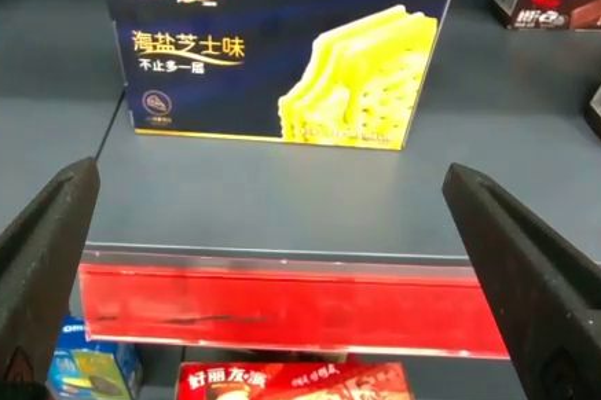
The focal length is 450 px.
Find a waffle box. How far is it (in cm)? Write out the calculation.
Location: (277, 30)
Edge pixels: (118, 45), (433, 45)
Span in the image = 433 − 118 = 315 px
True span ≈ 16.5 cm
Distance = focal length × true span / span in the image = 450 × 16.5 / 315 = 23.6 cm
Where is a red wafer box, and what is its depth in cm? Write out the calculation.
Location: (234, 393)
Edge pixels: (178, 394), (411, 394)
Span in the image = 411 − 178 = 233 px
True span ≈ 24.9 cm
Distance = focal length × true span / span in the image = 450 × 24.9 / 233 = 48.1 cm
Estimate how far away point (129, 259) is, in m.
0.22
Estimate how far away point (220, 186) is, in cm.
25.3
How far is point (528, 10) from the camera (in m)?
0.39
